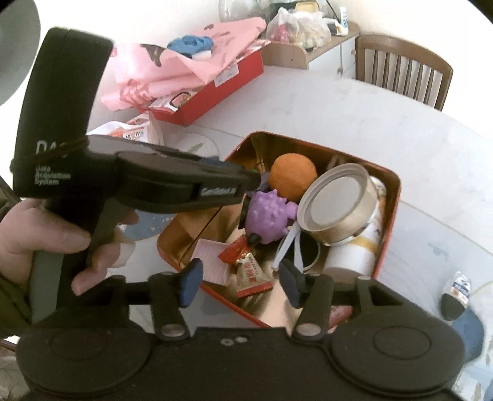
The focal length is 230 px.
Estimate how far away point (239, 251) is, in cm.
21.4
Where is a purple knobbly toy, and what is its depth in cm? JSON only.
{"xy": [269, 212], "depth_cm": 20.8}
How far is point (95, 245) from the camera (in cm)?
12.8
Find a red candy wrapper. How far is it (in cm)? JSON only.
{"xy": [252, 282], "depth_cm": 20.7}
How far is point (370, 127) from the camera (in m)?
0.321
